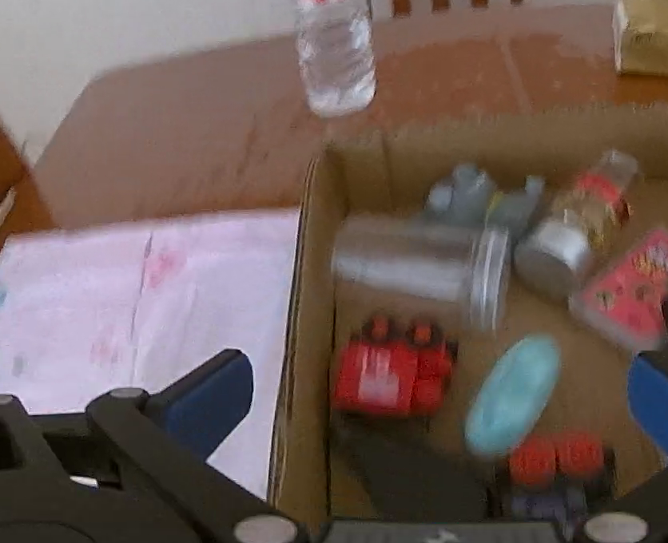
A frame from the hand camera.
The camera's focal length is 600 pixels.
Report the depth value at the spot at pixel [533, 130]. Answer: 339 mm
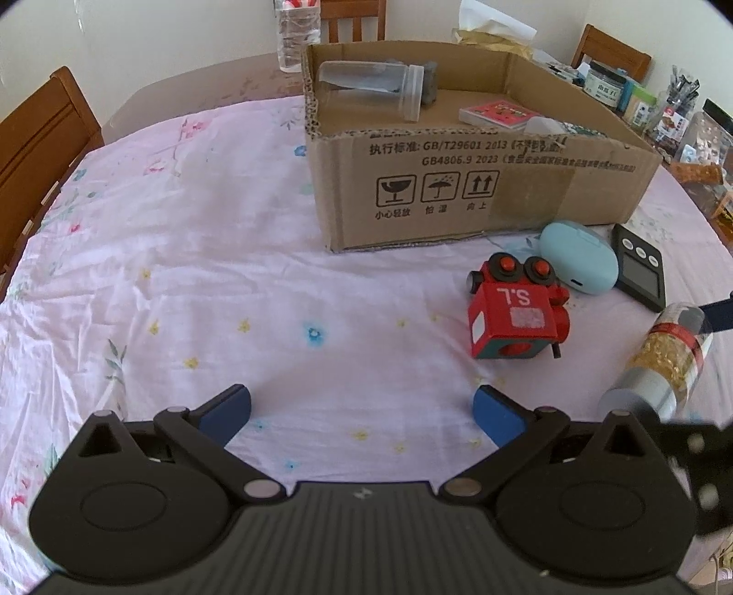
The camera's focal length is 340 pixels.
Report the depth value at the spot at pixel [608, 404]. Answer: 124 mm
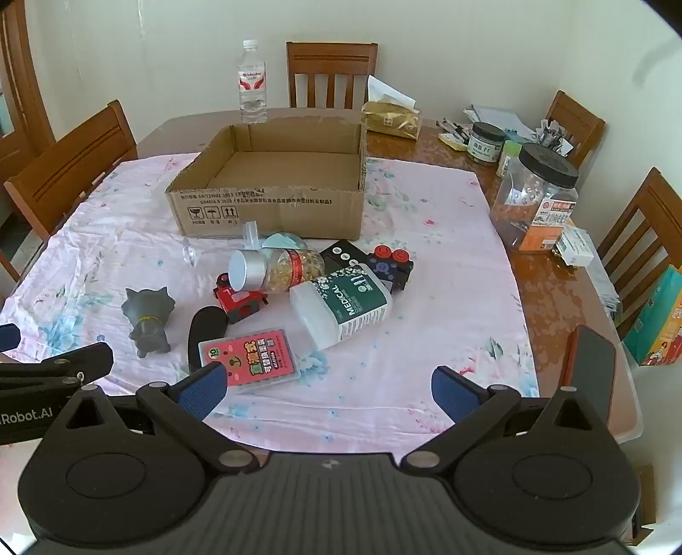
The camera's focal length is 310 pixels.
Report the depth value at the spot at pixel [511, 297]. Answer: 347 mm
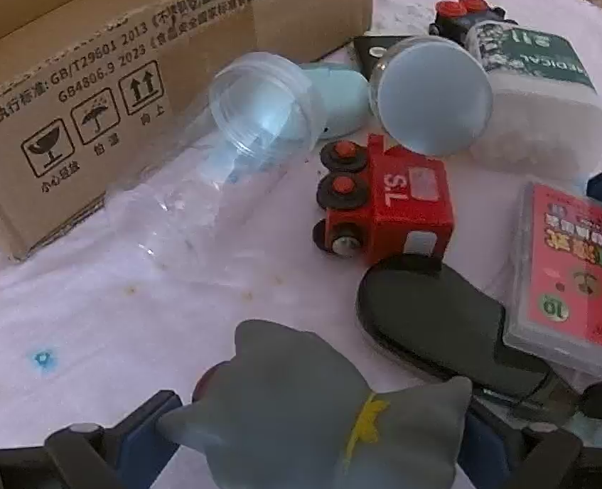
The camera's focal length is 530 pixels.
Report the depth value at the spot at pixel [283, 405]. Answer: 120 mm
